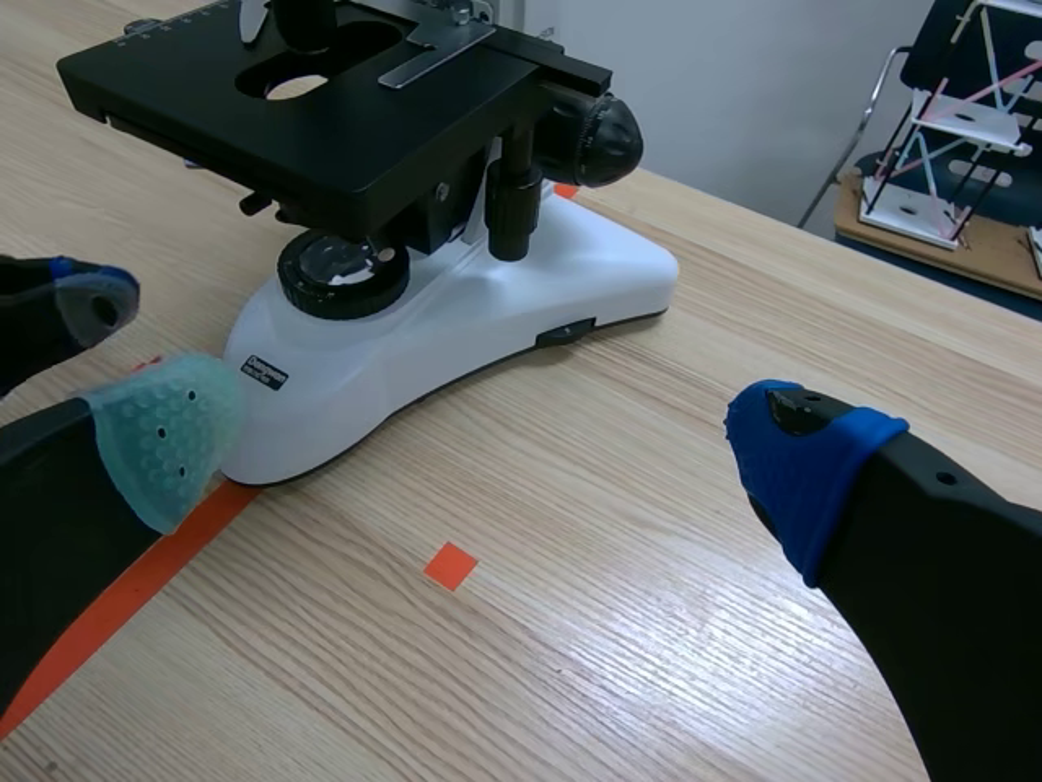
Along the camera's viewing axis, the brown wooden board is 42.4 inches out.
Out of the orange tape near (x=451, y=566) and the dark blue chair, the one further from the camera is the dark blue chair.
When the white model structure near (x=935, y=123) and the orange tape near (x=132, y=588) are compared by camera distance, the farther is the white model structure.
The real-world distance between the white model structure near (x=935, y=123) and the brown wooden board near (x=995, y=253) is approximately 9.7 inches.
